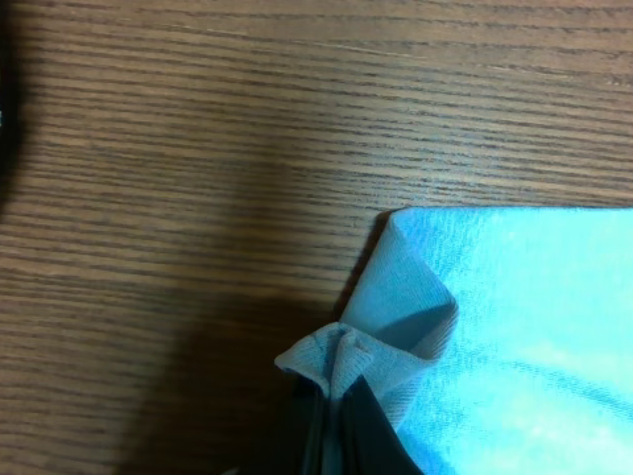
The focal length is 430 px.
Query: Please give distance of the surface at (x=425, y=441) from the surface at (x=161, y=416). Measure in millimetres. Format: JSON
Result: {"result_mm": 87}
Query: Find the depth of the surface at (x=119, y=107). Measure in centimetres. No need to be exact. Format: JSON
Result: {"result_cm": 14}
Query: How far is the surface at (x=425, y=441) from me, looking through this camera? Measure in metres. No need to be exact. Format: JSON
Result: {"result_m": 0.14}
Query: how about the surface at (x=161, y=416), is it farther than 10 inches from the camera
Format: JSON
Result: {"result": false}
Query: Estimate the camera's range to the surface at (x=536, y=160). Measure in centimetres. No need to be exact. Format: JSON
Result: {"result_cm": 13}
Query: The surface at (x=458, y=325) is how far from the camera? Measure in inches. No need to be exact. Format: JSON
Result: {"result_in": 5}
